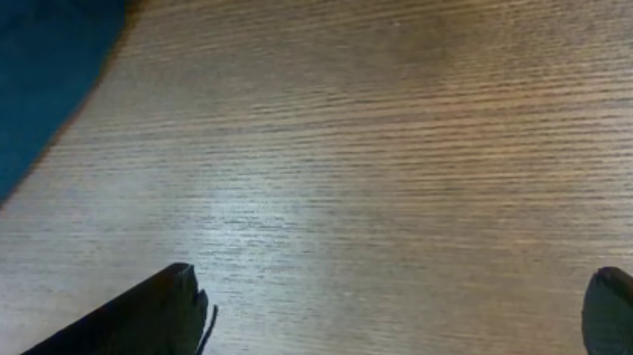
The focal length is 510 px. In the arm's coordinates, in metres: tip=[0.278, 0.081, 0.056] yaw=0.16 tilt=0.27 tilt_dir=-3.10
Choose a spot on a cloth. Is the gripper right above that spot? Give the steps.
Cloth: at (30, 2)
Going straight down, the gripper lands at: (452, 138)
Gap right in the image ≈ -0.138 m
Gap up in the image ≈ 0.037 m
Image right, in the arm's axes = (cos(yaw), sin(yaw)) = (cos(0.16), sin(0.16)) = (0.987, 0.159)
Image up, in the arm's axes = (-sin(yaw), cos(yaw)) = (-0.159, 0.987)
Move = gap right * image right + gap up * image up = -0.138 * (0.987, 0.159) + 0.037 * (-0.159, 0.987) = (-0.142, 0.015) m
Target = tip + move = (0.278, 0.081) + (-0.142, 0.015) = (0.136, 0.096) m
Length of the move = sqrt((-0.142)^2 + 0.015^2) = 0.143 m
Lined up (within 0.02 m)? 0.143 >= 0.02, so no
